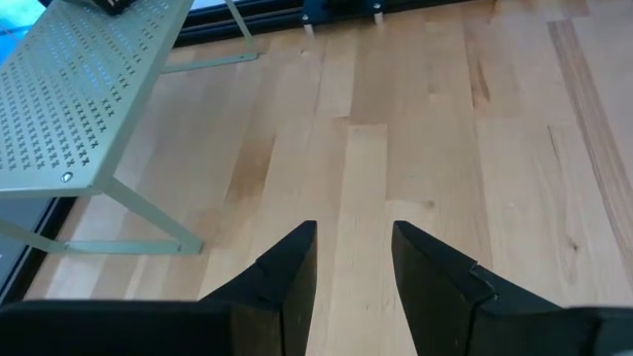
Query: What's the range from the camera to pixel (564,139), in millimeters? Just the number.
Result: 319
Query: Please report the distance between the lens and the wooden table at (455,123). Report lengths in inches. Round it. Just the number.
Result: 14
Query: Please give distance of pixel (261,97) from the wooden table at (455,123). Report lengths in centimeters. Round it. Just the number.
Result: 26
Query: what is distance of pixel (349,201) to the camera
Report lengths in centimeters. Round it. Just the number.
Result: 35
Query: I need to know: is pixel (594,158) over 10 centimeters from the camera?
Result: yes
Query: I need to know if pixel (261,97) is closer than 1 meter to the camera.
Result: yes
